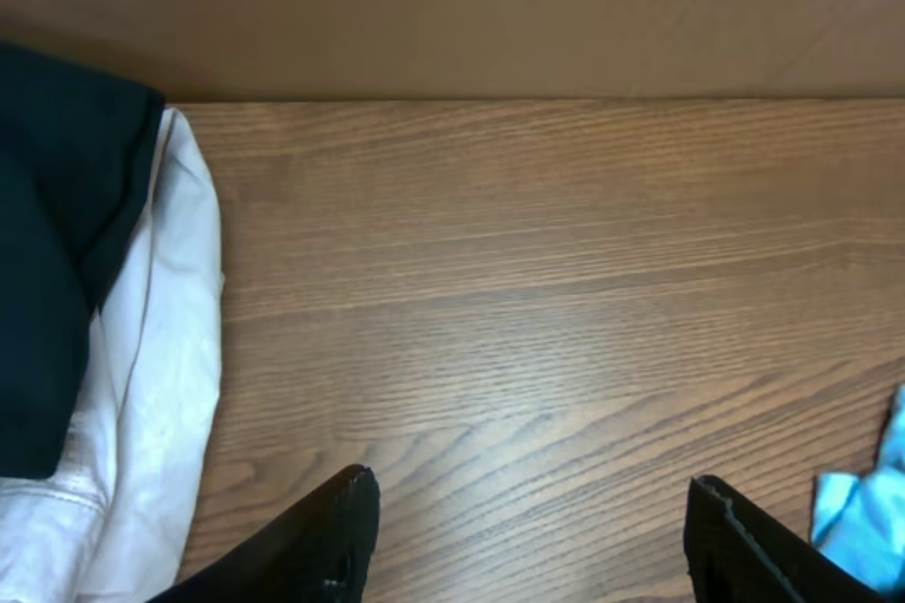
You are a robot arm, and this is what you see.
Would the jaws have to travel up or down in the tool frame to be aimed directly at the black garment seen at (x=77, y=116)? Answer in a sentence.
In the gripper frame, the vertical direction toward the black garment seen at (x=77, y=116) is up.

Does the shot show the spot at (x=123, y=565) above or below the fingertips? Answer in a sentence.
In the shot, the spot at (x=123, y=565) is below the fingertips.

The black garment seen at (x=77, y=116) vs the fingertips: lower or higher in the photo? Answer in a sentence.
In the photo, the black garment seen at (x=77, y=116) appears higher than the fingertips.

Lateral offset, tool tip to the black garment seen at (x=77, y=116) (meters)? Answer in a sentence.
The lateral offset of the black garment seen at (x=77, y=116) from the gripper fingertips is 0.198 m left.

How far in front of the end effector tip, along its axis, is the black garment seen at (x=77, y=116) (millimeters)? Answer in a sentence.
The along-axis distance from the fingertips to the black garment seen at (x=77, y=116) works out to 174 mm.

